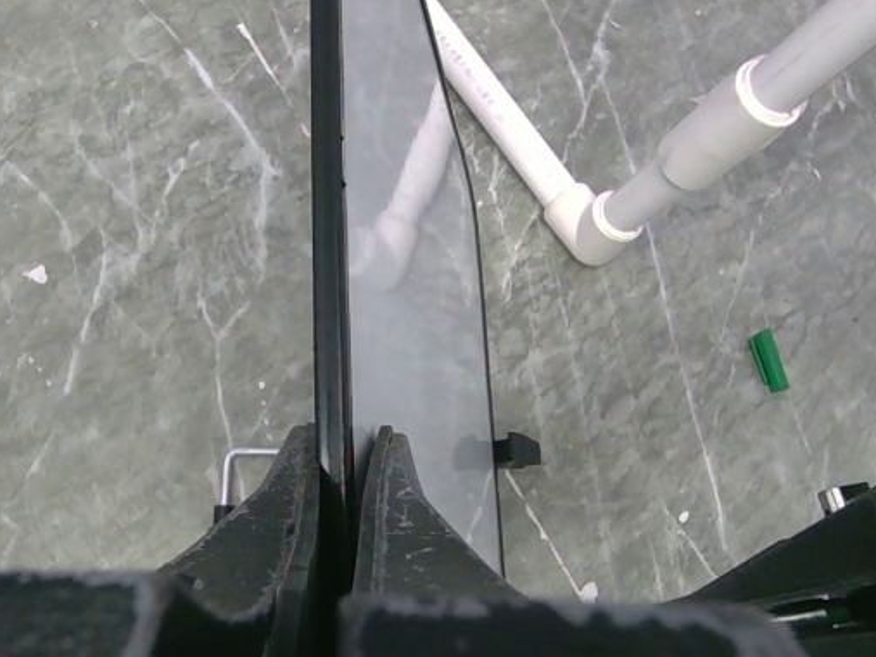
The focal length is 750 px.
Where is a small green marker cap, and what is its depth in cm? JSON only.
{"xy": [768, 360], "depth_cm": 48.6}
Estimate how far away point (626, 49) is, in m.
0.546
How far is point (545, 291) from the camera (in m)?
0.473
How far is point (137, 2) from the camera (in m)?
0.469
